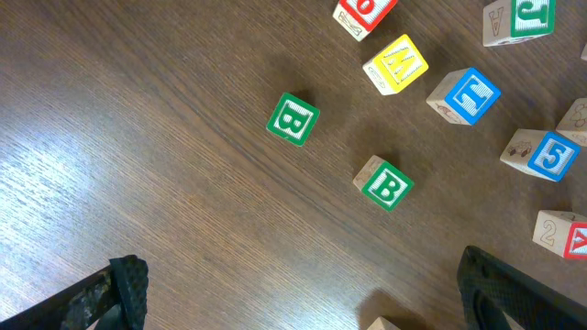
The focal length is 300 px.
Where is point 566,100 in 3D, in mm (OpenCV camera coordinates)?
(224, -53, 243)

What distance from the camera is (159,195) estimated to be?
256mm

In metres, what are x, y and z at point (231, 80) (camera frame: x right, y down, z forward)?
(-0.050, -0.068, 0.238)

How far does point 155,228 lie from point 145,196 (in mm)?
30

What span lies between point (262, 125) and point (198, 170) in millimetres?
67

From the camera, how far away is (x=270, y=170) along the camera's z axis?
25.2 centimetres

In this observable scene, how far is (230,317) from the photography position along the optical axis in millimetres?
279

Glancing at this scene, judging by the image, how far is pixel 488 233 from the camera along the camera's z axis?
0.26 m

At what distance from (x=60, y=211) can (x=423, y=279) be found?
0.33 meters

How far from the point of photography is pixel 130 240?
264mm

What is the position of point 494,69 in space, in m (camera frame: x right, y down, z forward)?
(0.162, -0.078, 0.238)

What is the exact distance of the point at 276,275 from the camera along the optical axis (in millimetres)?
270

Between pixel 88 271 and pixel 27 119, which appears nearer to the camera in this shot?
pixel 27 119

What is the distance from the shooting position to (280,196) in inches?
10.10

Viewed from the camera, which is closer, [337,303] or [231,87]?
[231,87]

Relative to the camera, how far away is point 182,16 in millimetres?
229

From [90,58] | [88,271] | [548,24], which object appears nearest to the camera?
[548,24]

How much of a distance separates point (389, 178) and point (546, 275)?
191mm

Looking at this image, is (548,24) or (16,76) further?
(16,76)

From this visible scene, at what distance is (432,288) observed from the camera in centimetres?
27.4

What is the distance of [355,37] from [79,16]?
0.21 metres

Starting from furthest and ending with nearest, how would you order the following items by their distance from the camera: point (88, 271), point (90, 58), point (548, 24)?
point (88, 271) → point (90, 58) → point (548, 24)
